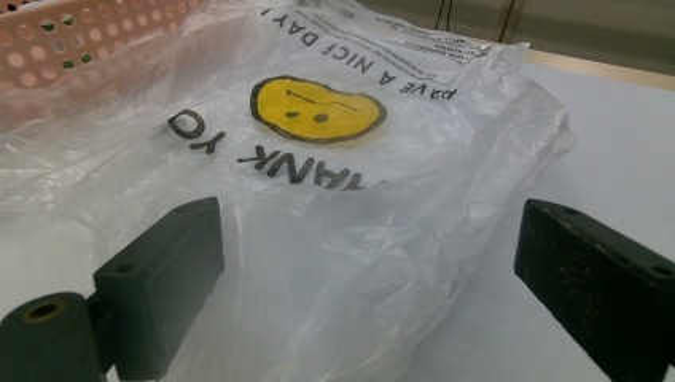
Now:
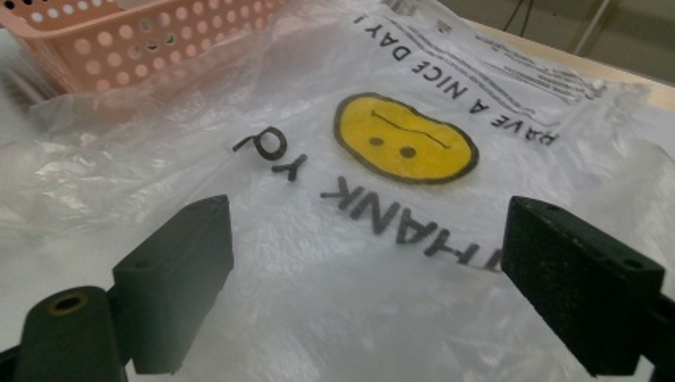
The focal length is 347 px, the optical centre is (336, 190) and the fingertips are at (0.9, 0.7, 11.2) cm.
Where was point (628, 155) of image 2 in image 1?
[512, 94]
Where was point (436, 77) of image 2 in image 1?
[344, 55]
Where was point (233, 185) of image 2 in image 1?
[150, 164]
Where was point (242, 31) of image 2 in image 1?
[154, 31]
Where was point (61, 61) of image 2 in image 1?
out of view
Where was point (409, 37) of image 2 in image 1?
[315, 23]
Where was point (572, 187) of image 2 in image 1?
[470, 127]
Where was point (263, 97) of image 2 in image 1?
[182, 91]
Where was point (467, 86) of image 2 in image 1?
[373, 60]
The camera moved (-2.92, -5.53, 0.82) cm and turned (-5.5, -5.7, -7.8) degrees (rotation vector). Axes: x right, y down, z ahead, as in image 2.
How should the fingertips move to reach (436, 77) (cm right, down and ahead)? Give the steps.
Same point in image 1: (344, 55)
Lens distortion: small
Corrected for the turn = (344, 55) rotated by (5.5, 5.7, 7.8) degrees = (401, 18)
Shift in y = 18 - 77 = -59 px
Pixels from centre = 18 - 190 = -172 px
Depth = (focal length * move down - pixels from centre * move ahead) / shift = (347 * (-5.53) - (-172) * 0.82) / (-59) = (-1918.91 - (-141.04)) / (-59) = -1777.87 / (-59) = 30.1 cm
Right of the camera = (x - centre x) * depth / focal length = (436 - 336) * 30.1 / 347 = 8.7 cm
Down from the camera = (y - centre y) * depth / focal length = (77 - 190) * 30.1 / 347 = -9.8 cm
From the fingertips = (right, down, depth) - fingertips = (8.7, -9.8, 30.1) - (0.9, 0.7, 11.2) = (7.8, -10.5, 18.9) cm
Between the fingers? no
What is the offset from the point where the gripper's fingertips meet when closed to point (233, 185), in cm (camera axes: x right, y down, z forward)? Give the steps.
Same point in image 1: (150, 164)
Lens distortion: small
Corrected for the turn = (150, 164) rotated by (5.5, 5.7, 7.8) degrees = (197, 110)
Shift in y = 110 - 185 = -75 px
Pixels from centre = 110 - 190 = -80 px
Depth = (focal length * move down - pixels from centre * move ahead) / shift = (347 * (-5.53) - (-80) * 0.82) / (-75) = (-1918.91 - (-65.6)) / (-75) = -1853.31 / (-75) = 24.7 cm
Right of the camera = (x - centre x) * depth / focal length = (233 - 336) * 24.7 / 347 = -7.3 cm
Down from the camera = (y - centre y) * depth / focal length = (185 - 190) * 24.7 / 347 = -0.4 cm
From the fingertips = (right, down, depth) - fingertips = (-7.3, -0.4, 24.7) - (0.9, 0.7, 11.2) = (-8.2, -1.1, 13.5) cm
Between the fingers? no
